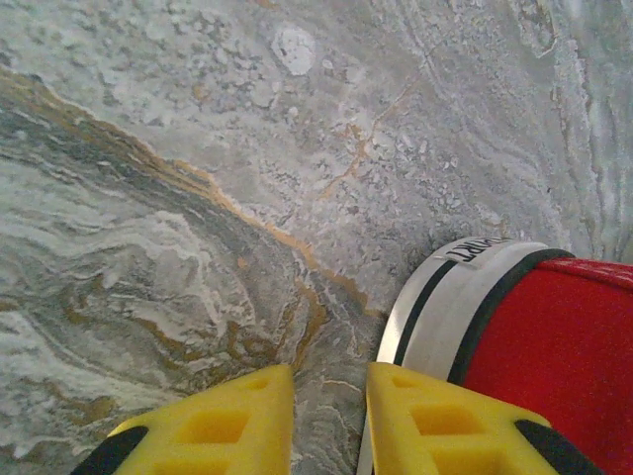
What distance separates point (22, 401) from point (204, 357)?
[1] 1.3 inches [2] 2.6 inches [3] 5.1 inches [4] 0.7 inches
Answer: 1
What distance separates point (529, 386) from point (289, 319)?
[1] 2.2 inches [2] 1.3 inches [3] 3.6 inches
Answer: 1
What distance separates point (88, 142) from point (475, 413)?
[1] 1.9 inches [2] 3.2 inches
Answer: 2
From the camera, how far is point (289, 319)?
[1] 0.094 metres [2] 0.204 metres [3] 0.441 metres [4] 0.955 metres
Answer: 1
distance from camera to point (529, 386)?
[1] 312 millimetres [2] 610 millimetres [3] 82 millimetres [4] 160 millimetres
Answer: 3
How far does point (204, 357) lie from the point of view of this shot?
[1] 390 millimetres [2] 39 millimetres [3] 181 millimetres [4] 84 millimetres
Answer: 4
